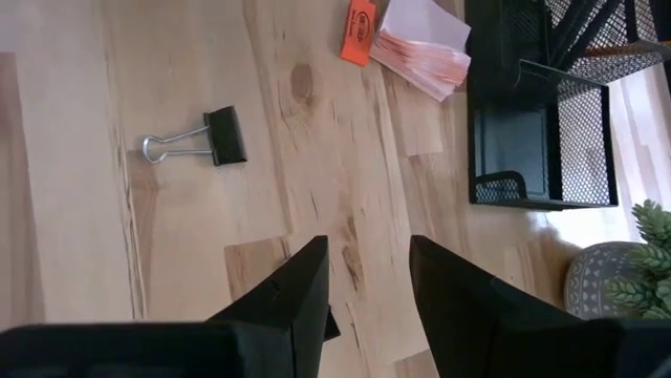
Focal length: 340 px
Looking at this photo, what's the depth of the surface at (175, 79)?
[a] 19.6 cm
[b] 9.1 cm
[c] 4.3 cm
a

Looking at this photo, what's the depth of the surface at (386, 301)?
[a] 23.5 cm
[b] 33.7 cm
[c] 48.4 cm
a

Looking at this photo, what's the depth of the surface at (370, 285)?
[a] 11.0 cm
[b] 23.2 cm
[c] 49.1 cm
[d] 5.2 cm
b

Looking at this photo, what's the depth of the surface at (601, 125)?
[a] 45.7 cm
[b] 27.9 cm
b

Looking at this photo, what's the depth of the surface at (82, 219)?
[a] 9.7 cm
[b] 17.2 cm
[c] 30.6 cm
b

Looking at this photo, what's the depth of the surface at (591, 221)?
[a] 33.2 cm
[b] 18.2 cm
a

